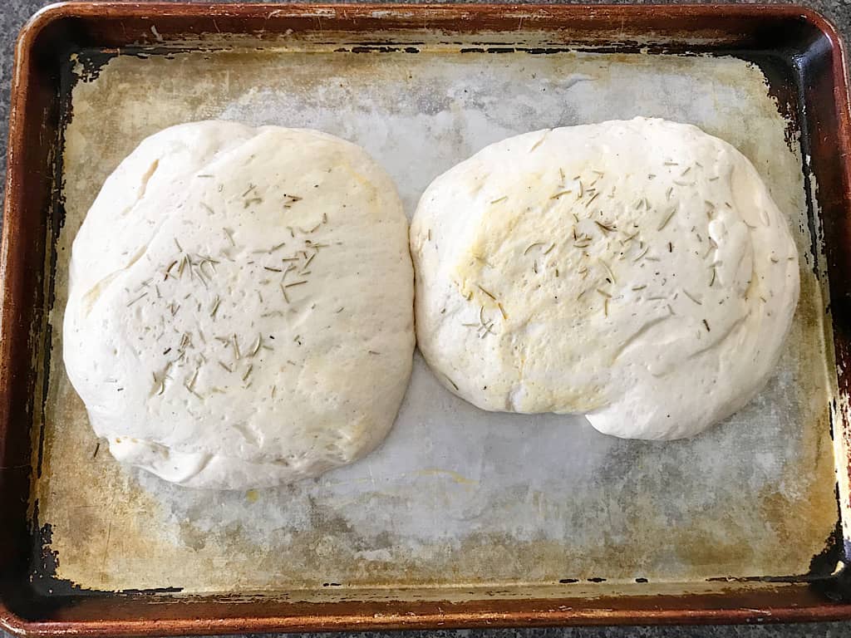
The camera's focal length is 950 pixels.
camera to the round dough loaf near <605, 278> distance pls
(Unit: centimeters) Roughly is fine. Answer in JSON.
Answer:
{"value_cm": 49}
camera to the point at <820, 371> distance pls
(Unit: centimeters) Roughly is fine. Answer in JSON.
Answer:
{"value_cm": 55}
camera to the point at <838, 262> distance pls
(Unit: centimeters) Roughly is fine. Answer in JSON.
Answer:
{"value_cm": 55}
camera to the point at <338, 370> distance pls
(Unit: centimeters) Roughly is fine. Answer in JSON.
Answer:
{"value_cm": 49}
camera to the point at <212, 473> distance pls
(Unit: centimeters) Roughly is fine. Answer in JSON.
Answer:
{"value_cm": 50}
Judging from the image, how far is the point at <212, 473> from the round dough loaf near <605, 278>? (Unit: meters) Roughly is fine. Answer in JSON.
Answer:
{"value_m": 0.23}
